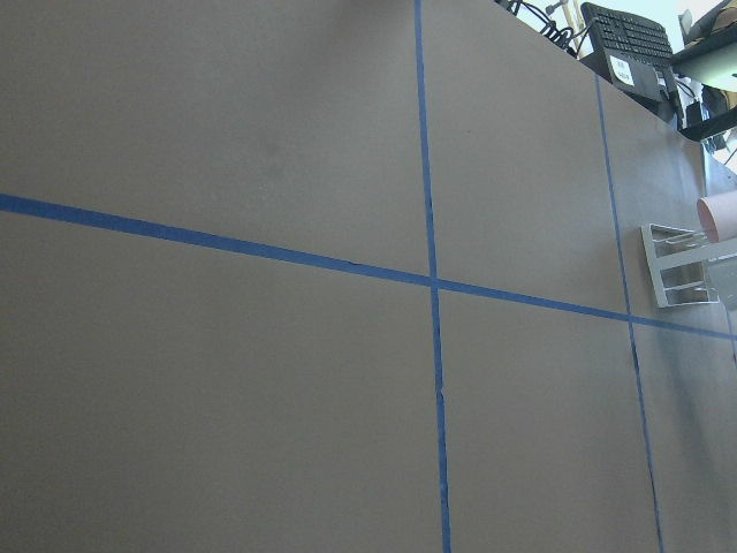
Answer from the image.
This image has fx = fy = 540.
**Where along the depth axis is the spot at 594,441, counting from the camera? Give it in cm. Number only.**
63.7

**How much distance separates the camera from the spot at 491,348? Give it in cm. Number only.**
55.2

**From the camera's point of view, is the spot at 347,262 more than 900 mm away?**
Nope

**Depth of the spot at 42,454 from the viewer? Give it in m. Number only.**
0.292

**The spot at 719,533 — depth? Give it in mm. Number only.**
802

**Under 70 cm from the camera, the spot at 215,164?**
Yep

